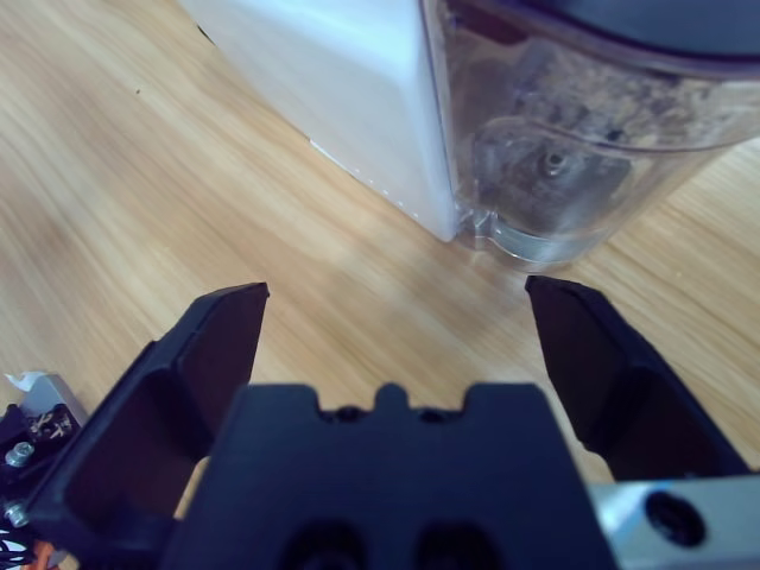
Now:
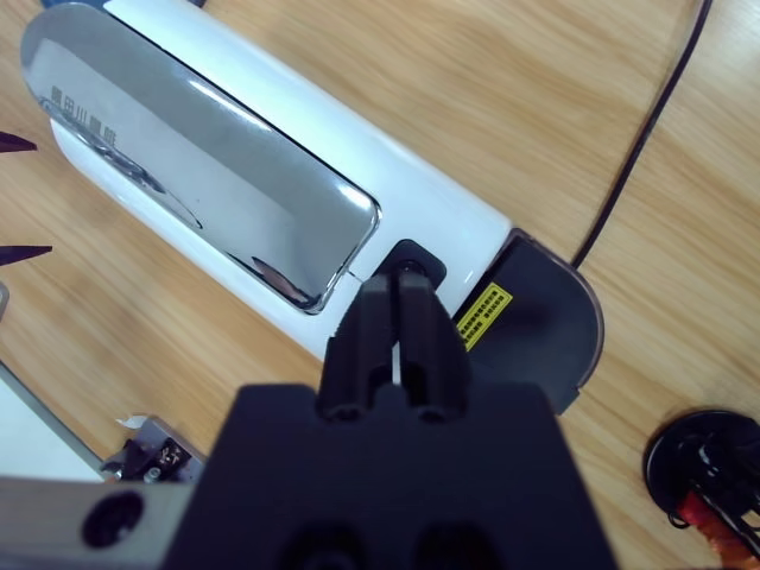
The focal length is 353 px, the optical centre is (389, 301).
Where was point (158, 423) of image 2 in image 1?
[56, 384]
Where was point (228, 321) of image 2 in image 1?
[178, 234]
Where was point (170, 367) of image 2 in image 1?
[90, 302]
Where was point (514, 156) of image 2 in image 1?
out of view
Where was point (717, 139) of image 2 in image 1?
out of view
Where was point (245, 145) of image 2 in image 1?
out of view
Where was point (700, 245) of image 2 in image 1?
out of view
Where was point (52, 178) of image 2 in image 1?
[25, 79]
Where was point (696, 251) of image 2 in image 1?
out of view
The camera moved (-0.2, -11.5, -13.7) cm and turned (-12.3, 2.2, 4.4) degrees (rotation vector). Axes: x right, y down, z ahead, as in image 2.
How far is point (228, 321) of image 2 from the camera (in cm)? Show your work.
Same point in image 1: (178, 234)
Lens distortion: small
Without the rotation = (178, 234) rotated by (12.3, -2.2, -4.4) degrees = (137, 167)
Parallax in y = 167 - 321 = -154 px
Pixels from centre = 167 - 301 = -134 px
Depth = (focal length × move down - pixels from centre × move ahead) / parallax = (353 × (-11.5) - (-134) × (-13.7)) / (-154) = (-4059.5 - 1835.8) / (-154) = -5895.3 / (-154) = 38.3 cm
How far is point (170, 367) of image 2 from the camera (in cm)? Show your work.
Same point in image 1: (90, 302)
Lens distortion: small
Without the rotation = (90, 302) rotated by (12.3, -2.2, -4.4) degrees = (59, 249)
Parallax in y = 249 - 367 = -118 px
Pixels from centre = 249 - 301 = -52 px
Depth = (focal length × move down - pixels from centre × move ahead) / parallax = (353 × (-11.5) - (-52) × (-13.7)) / (-118) = (-4059.5 - 712.4) / (-118) = -4771.9 / (-118) = 40.4 cm
